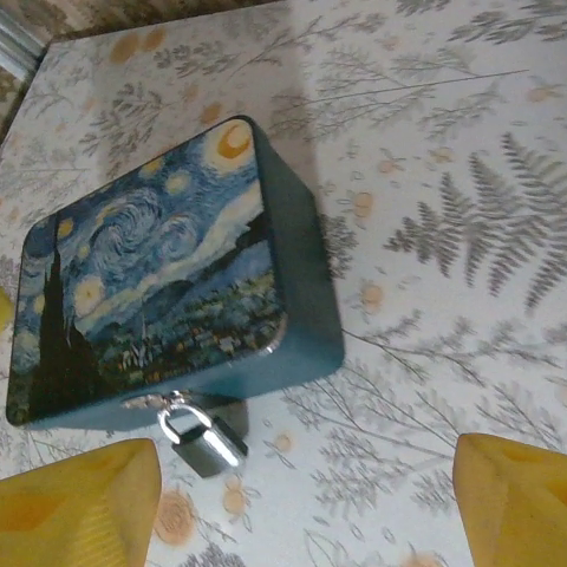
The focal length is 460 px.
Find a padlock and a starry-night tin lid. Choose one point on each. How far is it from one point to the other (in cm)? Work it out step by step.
Padlock: at (209, 445), depth ≈ 24.3 cm
Starry-night tin lid: at (147, 278), depth ≈ 22.9 cm
Offset across the image ≈ 9.3 cm
Depth offset = 24.3 - 22.9 = 1.4 cm
Total distance = √(offset across the image² + depth offset²) = √(9.3² + 1.4²) = 9.4 cm
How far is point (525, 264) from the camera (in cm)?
22.3
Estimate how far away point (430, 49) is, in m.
0.291
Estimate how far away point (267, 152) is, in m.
0.233
